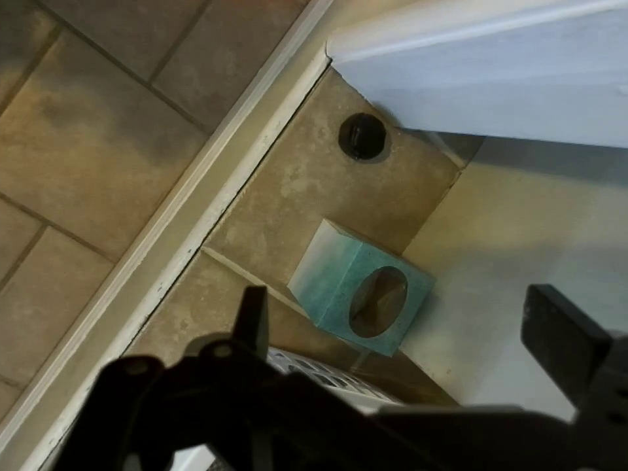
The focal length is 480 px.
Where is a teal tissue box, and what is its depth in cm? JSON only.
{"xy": [358, 288], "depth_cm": 54.4}
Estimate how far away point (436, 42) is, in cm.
38.0
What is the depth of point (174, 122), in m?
0.90
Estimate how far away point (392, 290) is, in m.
0.56
